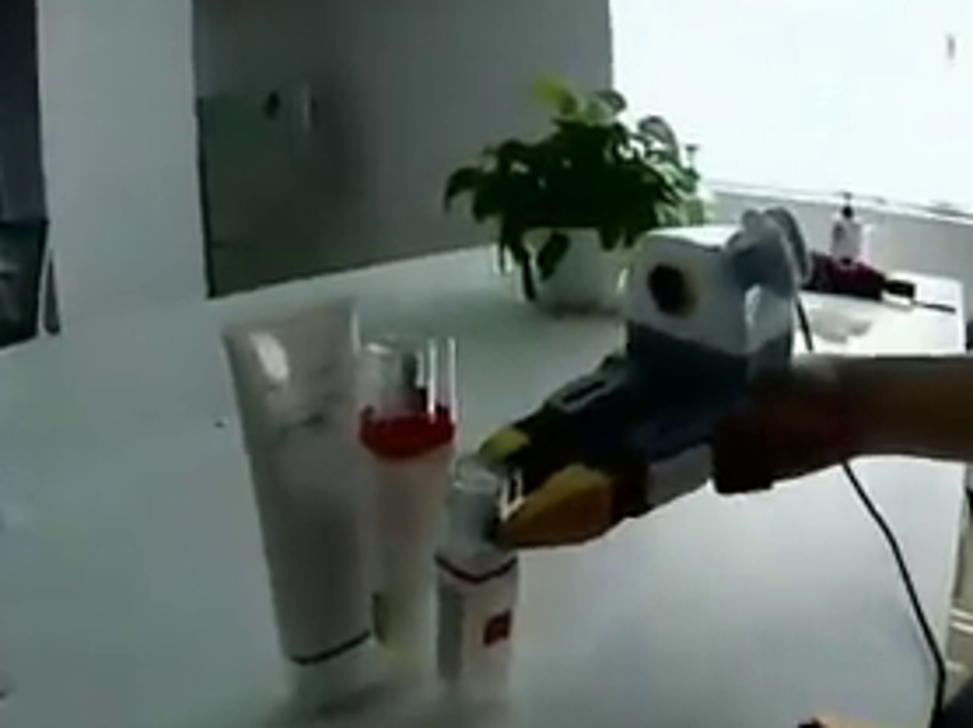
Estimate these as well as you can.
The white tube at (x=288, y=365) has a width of 4.3 centimeters.
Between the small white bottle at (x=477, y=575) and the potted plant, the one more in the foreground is the small white bottle.
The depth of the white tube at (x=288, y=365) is 27.5 centimeters.
